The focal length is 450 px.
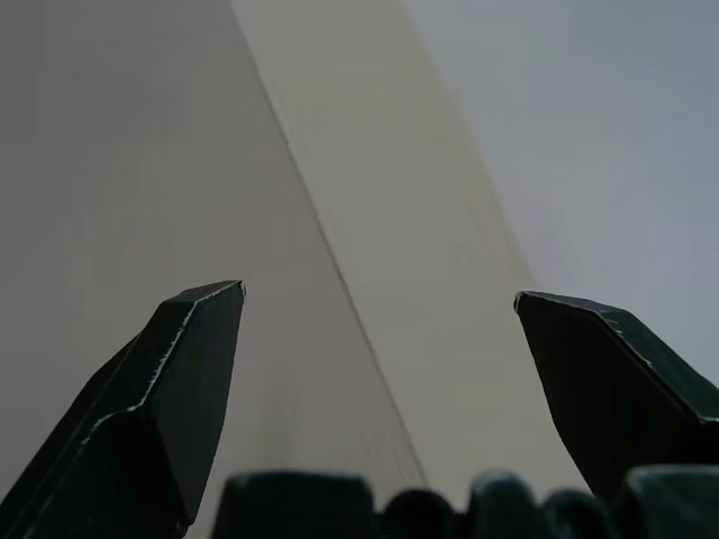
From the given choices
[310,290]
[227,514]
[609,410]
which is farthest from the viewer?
[310,290]

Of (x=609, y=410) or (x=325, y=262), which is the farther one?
(x=325, y=262)

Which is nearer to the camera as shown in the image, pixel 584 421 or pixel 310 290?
pixel 584 421

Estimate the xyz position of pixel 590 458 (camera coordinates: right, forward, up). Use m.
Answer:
(0.041, 0.075, -0.033)

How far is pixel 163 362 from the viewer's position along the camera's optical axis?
6.3cm

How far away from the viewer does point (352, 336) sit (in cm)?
28.5

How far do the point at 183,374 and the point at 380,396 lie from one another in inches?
8.90

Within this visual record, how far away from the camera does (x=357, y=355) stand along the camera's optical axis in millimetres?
281

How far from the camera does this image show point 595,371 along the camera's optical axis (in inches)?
2.82

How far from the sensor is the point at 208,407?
0.07m

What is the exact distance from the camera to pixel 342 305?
0.953 ft

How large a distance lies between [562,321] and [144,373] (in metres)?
0.07

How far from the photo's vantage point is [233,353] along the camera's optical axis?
9.4cm

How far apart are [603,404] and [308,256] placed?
23.5 centimetres

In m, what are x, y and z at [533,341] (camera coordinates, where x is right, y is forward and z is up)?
(0.038, 0.093, -0.016)

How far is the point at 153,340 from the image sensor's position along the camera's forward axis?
0.217ft

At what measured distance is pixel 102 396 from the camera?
0.06 metres

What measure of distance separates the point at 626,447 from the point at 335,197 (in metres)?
0.29

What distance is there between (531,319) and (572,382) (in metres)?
0.02

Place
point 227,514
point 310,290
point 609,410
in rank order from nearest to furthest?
point 227,514, point 609,410, point 310,290

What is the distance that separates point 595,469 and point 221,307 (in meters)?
0.07

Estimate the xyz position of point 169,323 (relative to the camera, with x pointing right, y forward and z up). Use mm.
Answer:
(-29, 69, -9)
